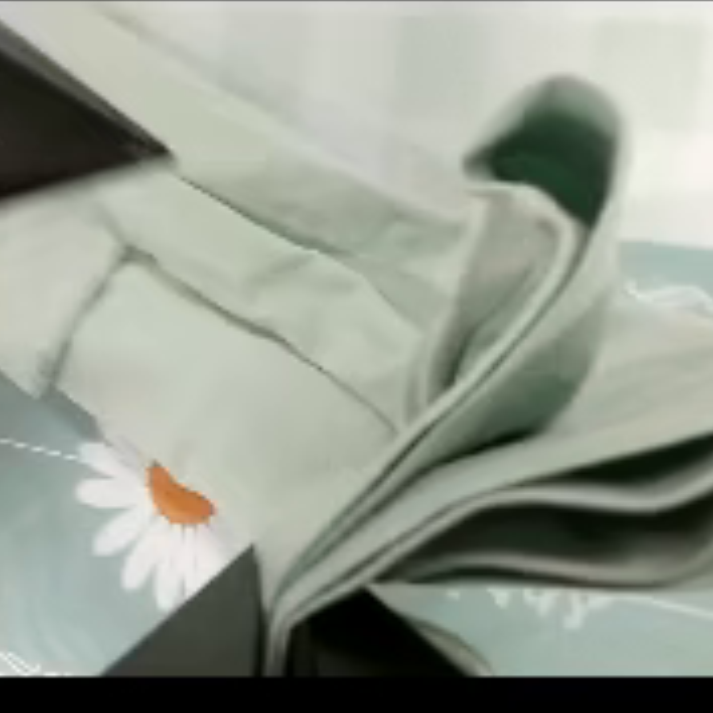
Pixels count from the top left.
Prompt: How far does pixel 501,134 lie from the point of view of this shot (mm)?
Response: around 382 mm

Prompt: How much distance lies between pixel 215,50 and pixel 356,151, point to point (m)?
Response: around 0.082 m

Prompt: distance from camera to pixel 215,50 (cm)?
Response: around 41.7 cm

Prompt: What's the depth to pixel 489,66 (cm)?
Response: around 38.3 cm

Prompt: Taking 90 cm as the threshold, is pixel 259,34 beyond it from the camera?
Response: no

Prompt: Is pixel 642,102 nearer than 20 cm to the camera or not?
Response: no

